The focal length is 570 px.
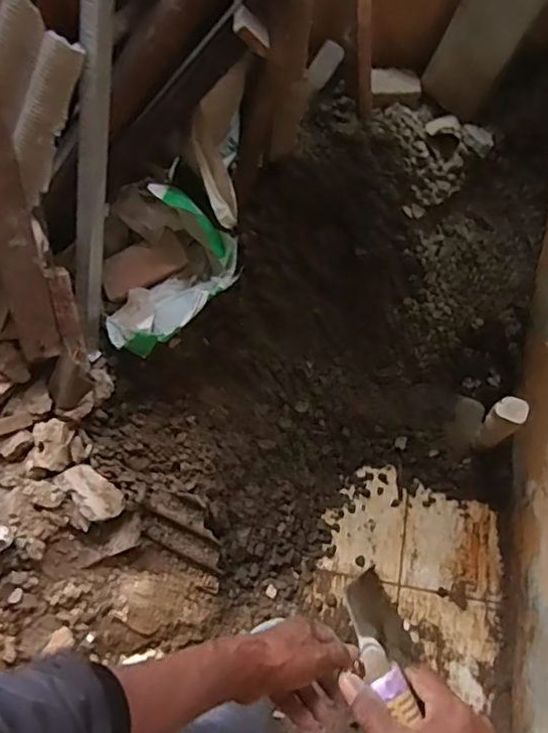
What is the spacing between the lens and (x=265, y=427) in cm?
130.4

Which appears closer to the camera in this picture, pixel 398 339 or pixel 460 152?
pixel 460 152

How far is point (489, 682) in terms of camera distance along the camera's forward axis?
124.8cm

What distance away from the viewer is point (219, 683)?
511 millimetres

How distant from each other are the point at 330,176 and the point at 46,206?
0.559 meters

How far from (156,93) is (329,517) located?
3.214 feet

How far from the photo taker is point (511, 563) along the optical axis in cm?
128.7

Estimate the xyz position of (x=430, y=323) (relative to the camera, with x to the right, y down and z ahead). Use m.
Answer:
(0.385, -0.106, 1.384)

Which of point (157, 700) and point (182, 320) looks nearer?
point (157, 700)

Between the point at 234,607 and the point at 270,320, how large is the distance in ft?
2.103

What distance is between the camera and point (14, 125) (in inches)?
36.16

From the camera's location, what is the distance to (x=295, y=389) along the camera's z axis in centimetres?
133.1

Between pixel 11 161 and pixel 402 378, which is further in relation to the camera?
pixel 402 378

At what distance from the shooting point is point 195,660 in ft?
1.639

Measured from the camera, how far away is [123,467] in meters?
1.259

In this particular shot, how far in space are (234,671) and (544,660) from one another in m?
0.799

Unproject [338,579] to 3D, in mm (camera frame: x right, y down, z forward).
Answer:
(148, 481, 1336)

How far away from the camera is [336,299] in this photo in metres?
1.307

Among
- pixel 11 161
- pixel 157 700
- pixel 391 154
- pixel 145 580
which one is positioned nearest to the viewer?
pixel 157 700

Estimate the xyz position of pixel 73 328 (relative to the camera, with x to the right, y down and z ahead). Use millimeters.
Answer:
(-384, -75, 1121)

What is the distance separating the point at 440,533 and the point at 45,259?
1036mm

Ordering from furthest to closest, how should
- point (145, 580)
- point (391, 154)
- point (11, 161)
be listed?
1. point (145, 580)
2. point (391, 154)
3. point (11, 161)

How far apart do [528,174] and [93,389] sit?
1.051 meters
